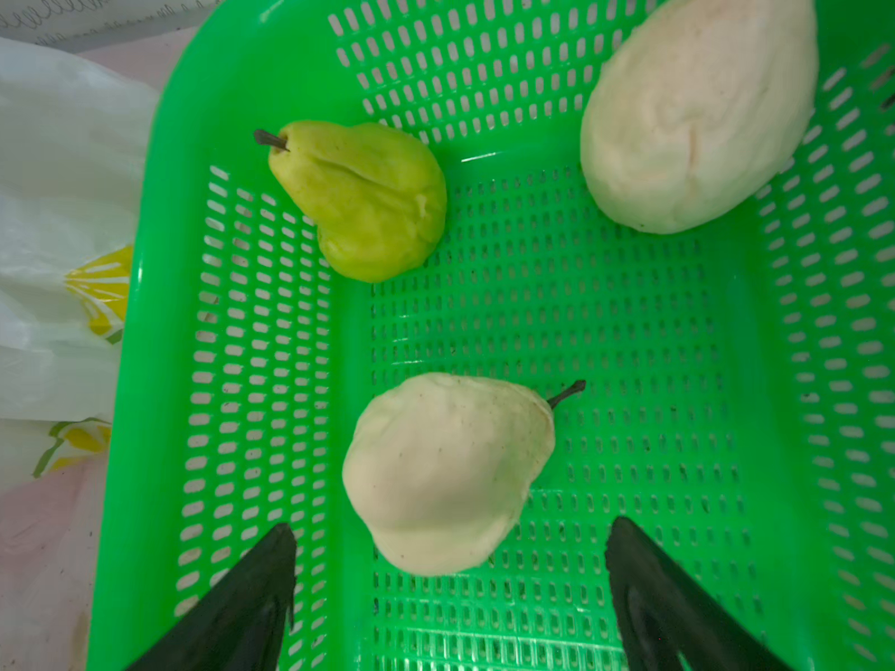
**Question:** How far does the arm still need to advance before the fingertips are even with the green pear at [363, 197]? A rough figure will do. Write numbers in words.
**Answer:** four inches

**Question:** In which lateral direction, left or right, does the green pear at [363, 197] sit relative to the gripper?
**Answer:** left

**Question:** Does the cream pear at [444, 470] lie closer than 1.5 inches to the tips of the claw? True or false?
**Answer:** true

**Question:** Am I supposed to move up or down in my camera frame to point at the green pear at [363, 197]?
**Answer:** up

